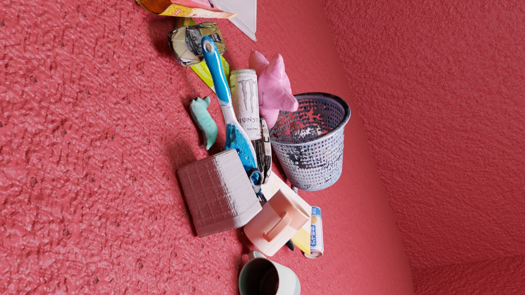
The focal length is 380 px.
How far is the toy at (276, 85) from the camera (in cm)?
85.4
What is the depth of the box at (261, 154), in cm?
83.8
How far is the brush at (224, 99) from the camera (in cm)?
68.8
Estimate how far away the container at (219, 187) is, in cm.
60.6
